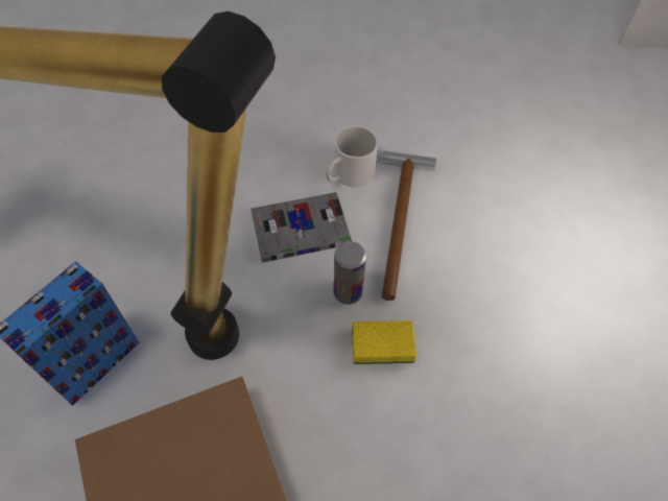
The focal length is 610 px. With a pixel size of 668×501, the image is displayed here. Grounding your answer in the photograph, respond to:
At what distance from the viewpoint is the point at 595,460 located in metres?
0.96

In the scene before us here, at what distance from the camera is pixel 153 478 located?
0.88 m

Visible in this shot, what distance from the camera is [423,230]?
3.912ft

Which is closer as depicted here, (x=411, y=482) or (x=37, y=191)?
(x=411, y=482)

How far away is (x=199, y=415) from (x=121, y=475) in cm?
13.3

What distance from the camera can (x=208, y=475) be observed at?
88.0 centimetres

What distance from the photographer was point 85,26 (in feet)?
4.96

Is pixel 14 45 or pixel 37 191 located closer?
pixel 14 45

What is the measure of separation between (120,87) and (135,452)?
1.874 ft

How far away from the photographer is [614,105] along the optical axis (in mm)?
1380

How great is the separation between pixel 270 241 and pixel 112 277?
29.8 centimetres

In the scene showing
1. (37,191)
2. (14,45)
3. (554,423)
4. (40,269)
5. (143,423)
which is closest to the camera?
(14,45)

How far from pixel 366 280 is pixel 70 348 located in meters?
0.51

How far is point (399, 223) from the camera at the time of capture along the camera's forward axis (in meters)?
1.17

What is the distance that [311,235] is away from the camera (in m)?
1.17

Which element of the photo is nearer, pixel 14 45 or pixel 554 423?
pixel 14 45

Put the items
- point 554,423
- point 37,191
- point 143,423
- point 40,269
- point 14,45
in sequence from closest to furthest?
point 14,45 → point 143,423 → point 554,423 → point 40,269 → point 37,191

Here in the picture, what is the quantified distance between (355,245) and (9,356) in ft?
2.02

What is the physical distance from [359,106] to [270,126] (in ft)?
0.67

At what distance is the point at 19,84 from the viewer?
1400 millimetres

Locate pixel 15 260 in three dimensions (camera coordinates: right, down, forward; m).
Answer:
(-0.595, 0.019, 1.147)

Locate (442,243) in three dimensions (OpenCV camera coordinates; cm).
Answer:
(20.7, -1.3, 117.6)

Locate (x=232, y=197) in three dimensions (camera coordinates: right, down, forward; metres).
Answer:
(-0.111, -0.057, 0.670)
